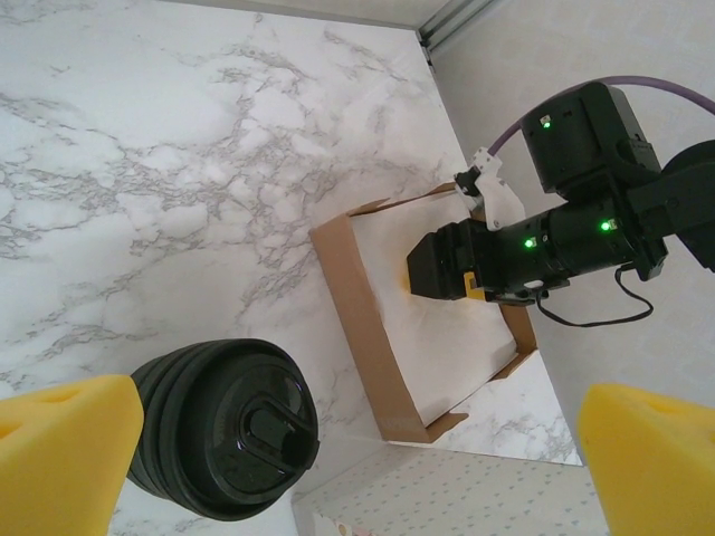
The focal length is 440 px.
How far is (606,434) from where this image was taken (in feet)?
0.278

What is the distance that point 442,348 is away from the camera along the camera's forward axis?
0.434m

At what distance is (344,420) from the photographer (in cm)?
37.9

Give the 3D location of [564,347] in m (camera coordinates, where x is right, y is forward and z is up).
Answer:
(0.310, 0.645, -0.121)

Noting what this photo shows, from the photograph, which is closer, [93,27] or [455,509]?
[455,509]

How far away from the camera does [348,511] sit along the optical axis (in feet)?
0.958

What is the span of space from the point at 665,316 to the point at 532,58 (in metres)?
0.371

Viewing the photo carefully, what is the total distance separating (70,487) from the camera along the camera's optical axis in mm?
74

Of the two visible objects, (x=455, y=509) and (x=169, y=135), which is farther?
(x=169, y=135)

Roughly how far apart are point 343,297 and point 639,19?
17.82 inches

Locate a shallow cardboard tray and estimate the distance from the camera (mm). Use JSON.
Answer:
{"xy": [349, 293], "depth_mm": 379}

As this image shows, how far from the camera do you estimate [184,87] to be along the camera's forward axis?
14.11 inches

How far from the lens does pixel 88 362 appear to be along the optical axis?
27.3cm

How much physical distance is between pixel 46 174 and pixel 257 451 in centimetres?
22.6

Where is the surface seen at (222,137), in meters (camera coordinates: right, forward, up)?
(-0.113, 0.370, 0.109)

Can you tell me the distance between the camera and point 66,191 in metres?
0.288

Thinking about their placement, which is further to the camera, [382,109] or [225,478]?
[382,109]

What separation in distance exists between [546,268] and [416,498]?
19.1cm
